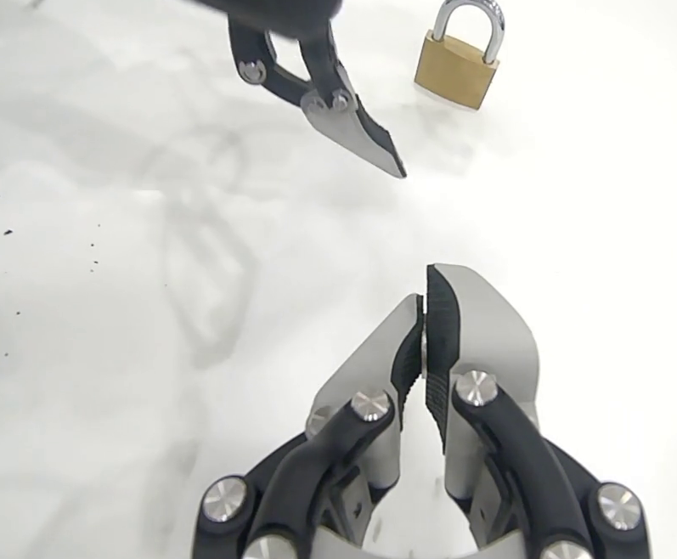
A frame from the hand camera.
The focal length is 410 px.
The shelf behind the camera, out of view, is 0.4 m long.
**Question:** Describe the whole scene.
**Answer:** A robot gripper with black links and silver-grey fingers reaches in from the bottom over a white surface. Part of another similar gripper comes in from the top, and a brass-coloured padlock lies near the upper right. A few small dark specks are scattered on the left side of the surface.

**Question:** what depth is the point at (70,499) at
Report lengths in inches. Roughly is fine. Number only.
**Answer:** 6

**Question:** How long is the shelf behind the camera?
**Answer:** The shelf is 0.4 m long.

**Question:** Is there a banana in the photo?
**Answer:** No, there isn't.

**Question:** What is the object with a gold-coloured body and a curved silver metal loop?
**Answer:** It is a padlock.

